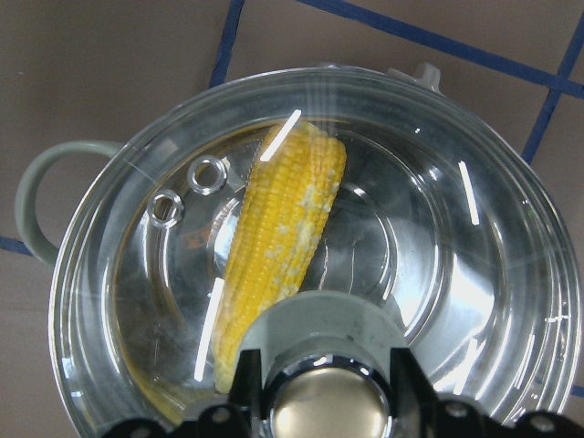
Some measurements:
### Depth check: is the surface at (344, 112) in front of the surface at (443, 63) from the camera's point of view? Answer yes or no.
yes

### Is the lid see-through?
Yes, it is

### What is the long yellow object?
An ear of corn

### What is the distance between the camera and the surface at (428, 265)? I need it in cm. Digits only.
28.8

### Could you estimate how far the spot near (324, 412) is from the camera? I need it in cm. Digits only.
13.7

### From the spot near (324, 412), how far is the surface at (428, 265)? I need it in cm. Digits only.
17.4

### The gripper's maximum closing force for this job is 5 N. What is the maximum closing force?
5 N

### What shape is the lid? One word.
Round

